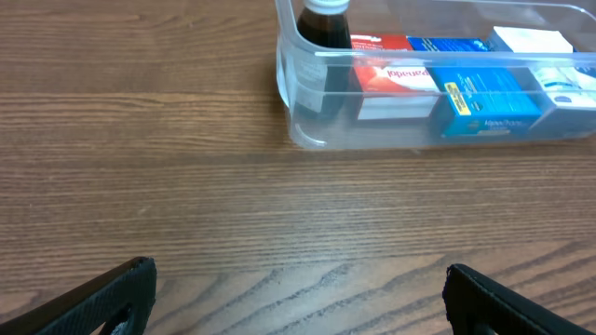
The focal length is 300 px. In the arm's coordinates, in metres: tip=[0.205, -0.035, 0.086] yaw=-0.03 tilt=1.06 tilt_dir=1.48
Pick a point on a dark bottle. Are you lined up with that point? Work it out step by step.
Dark bottle: pixel (321, 23)
Spot straight below the gripper: (277, 320)
Error right in the picture ≈ 0.016 m
Error up in the picture ≈ 0.165 m
Picture right, in the arm's axes = (cos(yaw), sin(yaw)) = (cos(-0.03), sin(-0.03)) = (1.000, -0.030)
Picture up, in the arm's axes = (-sin(yaw), cos(yaw)) = (0.030, 1.000)
Move = error right × picture right + error up × picture up = 0.016 × (1.000, -0.030) + 0.165 × (0.030, 1.000) = (0.021, 0.165) m
Target = tip + move = (0.205, -0.035) + (0.021, 0.165) = (0.226, 0.130) m
Length of the move = √(0.021² + 0.165²) = 0.166 m
Lined up (within 0.02 m)? 0.166 ≥ 0.02, so no
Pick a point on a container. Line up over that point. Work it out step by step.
Container: pixel (443, 19)
Spot straight below the gripper: (277, 320)
Error right in the picture ≈ 0.145 m
Error up in the picture ≈ 0.258 m
Picture right, in the arm's axes = (cos(yaw), sin(yaw)) = (cos(-0.03), sin(-0.03)) = (1.000, -0.030)
Picture up, in the arm's axes = (-sin(yaw), cos(yaw)) = (0.030, 1.000)
Move = error right × picture right + error up × picture up = 0.145 × (1.000, -0.030) + 0.258 × (0.030, 1.000) = (0.153, 0.254) m
Target = tip + move = (0.205, -0.035) + (0.153, 0.254) = (0.358, 0.219) m
Length of the move = √(0.153² + 0.254²) = 0.297 m
Lined up to begin with (within 0.02 m)? 0.297 ≥ 0.02, so no
